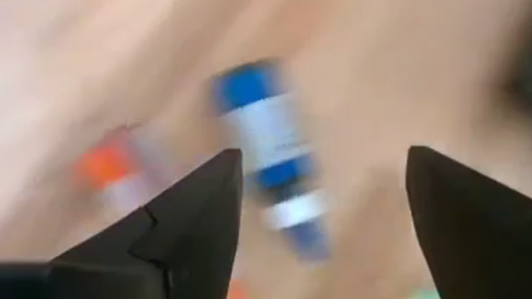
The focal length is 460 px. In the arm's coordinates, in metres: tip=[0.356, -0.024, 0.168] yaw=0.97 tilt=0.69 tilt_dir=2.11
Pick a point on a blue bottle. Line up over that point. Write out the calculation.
Blue bottle: pixel (252, 98)
Going straight down, the gripper lands at: (210, 193)
Gap right in the image ≈ 0.018 m
Gap up in the image ≈ 0.052 m
Image right, in the arm's axes = (cos(yaw), sin(yaw)) = (cos(0.97), sin(0.97)) = (0.565, 0.825)
Image up, in the arm's axes = (-sin(yaw), cos(yaw)) = (-0.825, 0.565)
Move = gap right × image right + gap up × image up = 0.018 × (0.565, 0.825) + 0.052 × (-0.825, 0.565) = (-0.033, 0.044) m
Target = tip + move = (0.356, -0.024) + (-0.033, 0.044) = (0.323, 0.020) m
Distance to move = √((-0.033)² + 0.044²) = 0.055 m
Lined up before moving (within 0.02 m)? 0.055 ≥ 0.02, so no
